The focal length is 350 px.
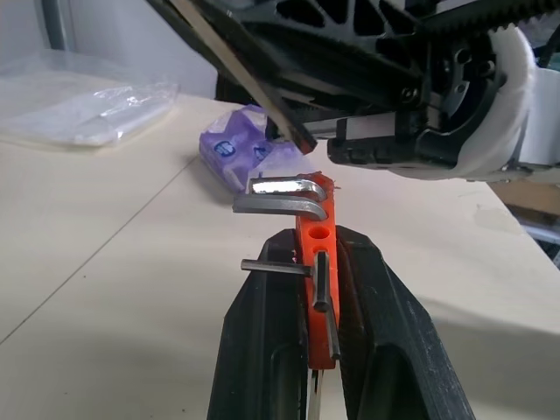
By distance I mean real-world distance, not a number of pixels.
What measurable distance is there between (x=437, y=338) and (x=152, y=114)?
1.705ft

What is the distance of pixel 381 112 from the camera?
10.0cm

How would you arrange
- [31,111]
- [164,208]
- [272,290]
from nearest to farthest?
[272,290] → [164,208] → [31,111]

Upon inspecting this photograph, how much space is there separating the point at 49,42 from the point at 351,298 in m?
1.078

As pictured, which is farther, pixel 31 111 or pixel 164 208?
pixel 31 111

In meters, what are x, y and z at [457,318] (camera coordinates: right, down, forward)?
(0.129, 0.078, 0.249)

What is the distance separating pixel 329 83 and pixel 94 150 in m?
0.395

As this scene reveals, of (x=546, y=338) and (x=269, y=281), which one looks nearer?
(x=269, y=281)

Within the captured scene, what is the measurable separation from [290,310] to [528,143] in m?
0.110

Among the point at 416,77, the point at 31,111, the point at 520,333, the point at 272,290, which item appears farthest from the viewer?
the point at 31,111

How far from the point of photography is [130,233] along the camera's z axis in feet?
0.928

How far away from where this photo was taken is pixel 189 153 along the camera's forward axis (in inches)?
16.77

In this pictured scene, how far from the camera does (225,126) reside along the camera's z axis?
0.394m

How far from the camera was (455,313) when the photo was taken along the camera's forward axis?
0.833 feet

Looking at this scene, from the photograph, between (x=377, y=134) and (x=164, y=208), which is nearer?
(x=377, y=134)

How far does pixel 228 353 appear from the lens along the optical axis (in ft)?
0.195

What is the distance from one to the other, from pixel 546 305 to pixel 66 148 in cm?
50.0

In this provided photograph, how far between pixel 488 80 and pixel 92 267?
255 millimetres

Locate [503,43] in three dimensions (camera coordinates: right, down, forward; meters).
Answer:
(0.065, -0.049, 0.099)

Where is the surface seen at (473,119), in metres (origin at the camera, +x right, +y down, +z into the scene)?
(0.059, -0.028, 0.104)

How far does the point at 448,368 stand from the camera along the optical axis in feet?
0.192

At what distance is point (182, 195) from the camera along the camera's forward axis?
0.342 metres

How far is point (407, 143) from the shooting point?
9.8 cm
